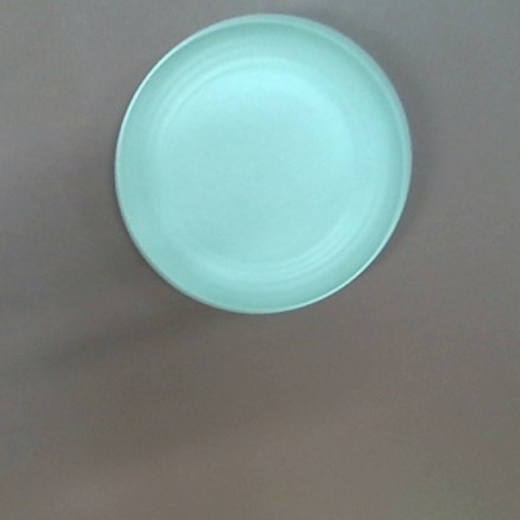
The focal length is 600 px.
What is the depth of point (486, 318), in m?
0.52
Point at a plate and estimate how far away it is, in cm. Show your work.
Location: (264, 157)
Edges: (157, 270), (370, 57)
Apparent size = √((370 − 157)² + (270 − 57)²) = 301 px
True size ≈ 22.8 cm
Distance = focal length × true size / apparent size = 600 × 22.8 / 301 = 45.4 cm
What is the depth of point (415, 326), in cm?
52.8
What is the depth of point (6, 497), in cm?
64.3
